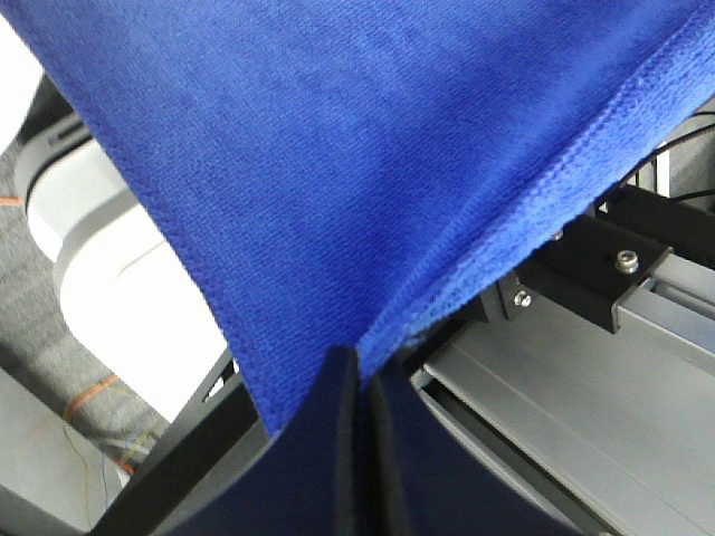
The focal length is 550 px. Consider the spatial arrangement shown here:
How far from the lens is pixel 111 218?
0.403m

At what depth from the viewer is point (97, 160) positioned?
1.746ft

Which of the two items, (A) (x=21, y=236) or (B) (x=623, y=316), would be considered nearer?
(B) (x=623, y=316)

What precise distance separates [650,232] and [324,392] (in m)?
0.353

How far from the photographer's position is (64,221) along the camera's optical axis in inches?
19.74

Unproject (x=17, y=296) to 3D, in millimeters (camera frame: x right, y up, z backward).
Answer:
(-541, -85, -891)

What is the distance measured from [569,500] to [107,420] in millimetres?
1008

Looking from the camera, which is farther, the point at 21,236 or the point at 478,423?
the point at 21,236

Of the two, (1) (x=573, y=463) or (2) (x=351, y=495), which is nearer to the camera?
(2) (x=351, y=495)

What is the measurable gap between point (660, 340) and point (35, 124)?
58.7 centimetres

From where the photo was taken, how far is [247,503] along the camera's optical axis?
0.214ft

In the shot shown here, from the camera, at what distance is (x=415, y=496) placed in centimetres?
6.7

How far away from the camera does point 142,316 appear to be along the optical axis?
0.423 m

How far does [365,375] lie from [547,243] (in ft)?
0.686

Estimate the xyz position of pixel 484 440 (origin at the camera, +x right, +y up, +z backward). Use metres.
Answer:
(0.088, -0.135, -0.379)

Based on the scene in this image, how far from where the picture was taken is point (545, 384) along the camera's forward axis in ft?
1.149

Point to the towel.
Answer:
(369,168)

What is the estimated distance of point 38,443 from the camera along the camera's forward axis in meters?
0.945
